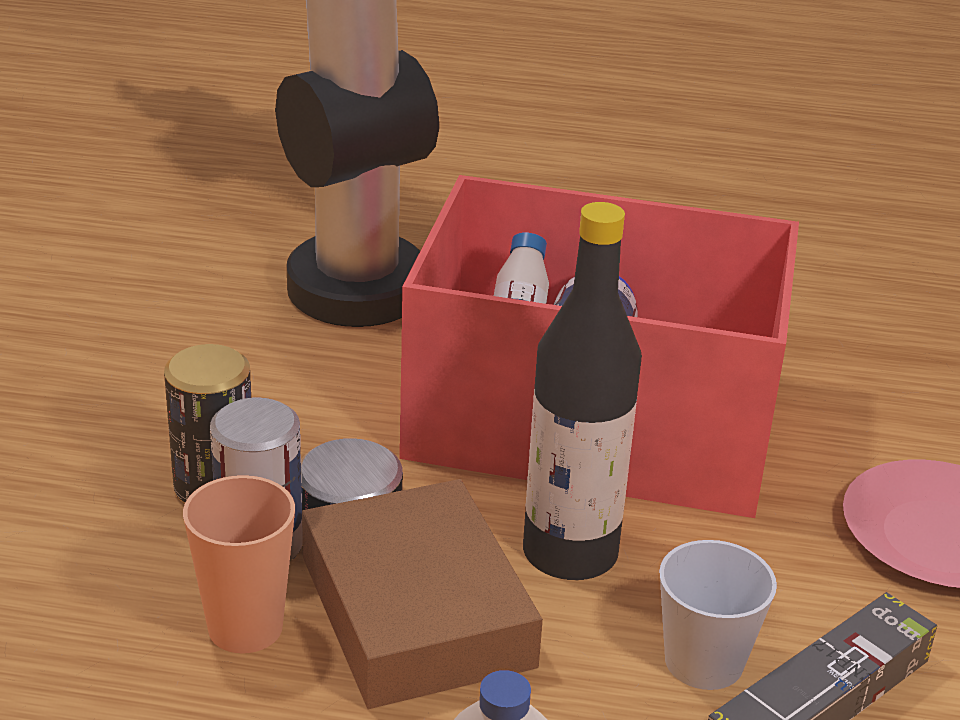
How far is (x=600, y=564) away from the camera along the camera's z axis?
122.9cm

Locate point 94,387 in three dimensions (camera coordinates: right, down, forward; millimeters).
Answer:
(-342, 24, 1417)

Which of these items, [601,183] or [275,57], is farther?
[275,57]

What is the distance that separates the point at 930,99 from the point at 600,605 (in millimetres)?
1072

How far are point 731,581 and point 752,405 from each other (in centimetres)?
15.5

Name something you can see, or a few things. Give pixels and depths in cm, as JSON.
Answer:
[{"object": "bottle", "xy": [583, 414], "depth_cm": 114.3}, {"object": "cup", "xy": [241, 569], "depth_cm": 109.3}]

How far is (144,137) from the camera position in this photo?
183.4 centimetres

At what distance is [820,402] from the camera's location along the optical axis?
144.5 cm

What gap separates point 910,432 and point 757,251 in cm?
21.3

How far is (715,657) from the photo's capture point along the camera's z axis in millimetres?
1113

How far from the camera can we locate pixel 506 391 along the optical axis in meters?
1.287

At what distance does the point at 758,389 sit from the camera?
1.235 meters

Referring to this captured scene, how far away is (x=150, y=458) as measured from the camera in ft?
4.379

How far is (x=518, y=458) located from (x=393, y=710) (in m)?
0.283

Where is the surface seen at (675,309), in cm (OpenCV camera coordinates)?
(17.6, -4.6, 143.7)

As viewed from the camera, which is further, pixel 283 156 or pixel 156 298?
pixel 283 156

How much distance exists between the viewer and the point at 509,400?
1.292 metres

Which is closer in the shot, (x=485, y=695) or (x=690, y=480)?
(x=485, y=695)
